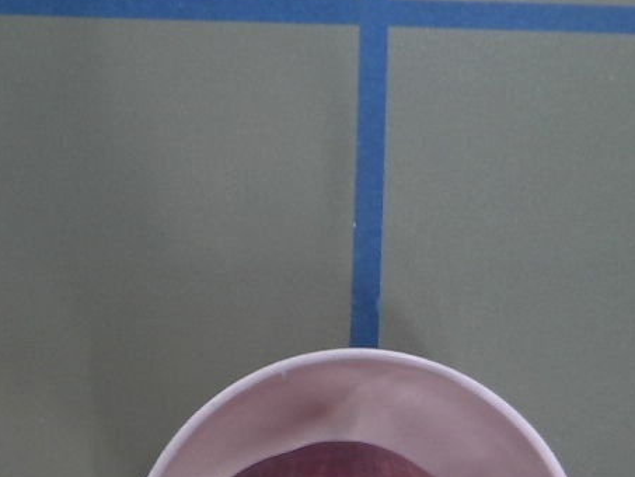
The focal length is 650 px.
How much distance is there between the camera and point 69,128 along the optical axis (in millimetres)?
222

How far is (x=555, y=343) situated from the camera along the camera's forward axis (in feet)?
0.754

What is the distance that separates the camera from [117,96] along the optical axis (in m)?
0.224

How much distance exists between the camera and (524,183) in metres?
0.231

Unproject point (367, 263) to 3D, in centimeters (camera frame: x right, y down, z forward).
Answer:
(1.8, 0.9, 22.8)

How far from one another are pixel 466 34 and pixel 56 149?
148 mm

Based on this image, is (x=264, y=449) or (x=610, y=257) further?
(x=610, y=257)

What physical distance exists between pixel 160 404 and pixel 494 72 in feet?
0.534

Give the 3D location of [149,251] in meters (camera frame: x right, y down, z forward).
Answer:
(-0.058, 0.005, 0.222)

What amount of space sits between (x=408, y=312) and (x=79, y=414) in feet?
0.389

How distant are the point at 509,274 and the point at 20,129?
0.176 metres

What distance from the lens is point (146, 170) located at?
0.223 metres

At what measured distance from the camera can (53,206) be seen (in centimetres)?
22.1

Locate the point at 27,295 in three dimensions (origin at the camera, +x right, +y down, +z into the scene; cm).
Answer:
(-10.0, 1.9, 21.9)

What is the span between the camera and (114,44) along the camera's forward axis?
0.225m

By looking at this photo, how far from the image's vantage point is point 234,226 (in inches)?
8.80

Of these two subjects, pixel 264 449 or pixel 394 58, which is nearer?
pixel 264 449

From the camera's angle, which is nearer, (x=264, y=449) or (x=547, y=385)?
(x=264, y=449)

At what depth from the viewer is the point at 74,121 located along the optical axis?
22.2 centimetres

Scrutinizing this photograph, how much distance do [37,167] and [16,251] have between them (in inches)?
1.18

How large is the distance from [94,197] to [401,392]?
0.122m
